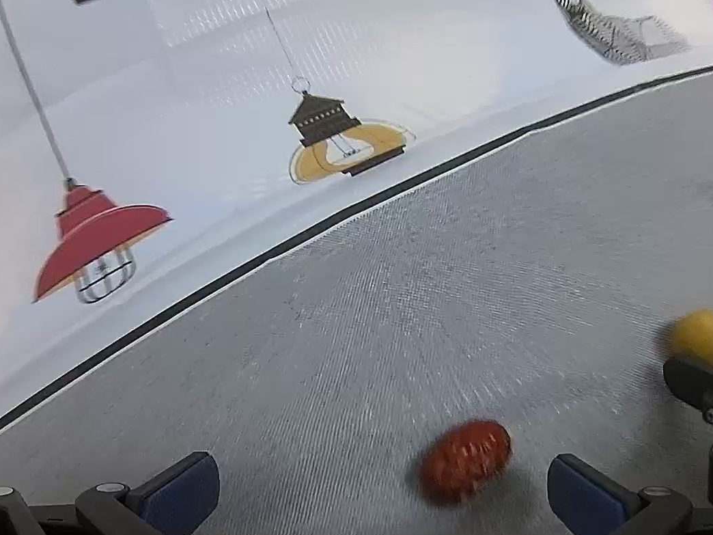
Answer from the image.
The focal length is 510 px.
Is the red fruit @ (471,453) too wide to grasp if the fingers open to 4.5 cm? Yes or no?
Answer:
no
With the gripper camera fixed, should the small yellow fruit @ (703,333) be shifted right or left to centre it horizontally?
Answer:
left
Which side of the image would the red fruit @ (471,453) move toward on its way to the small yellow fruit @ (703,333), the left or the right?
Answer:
right
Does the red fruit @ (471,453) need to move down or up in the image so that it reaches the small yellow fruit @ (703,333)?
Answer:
up
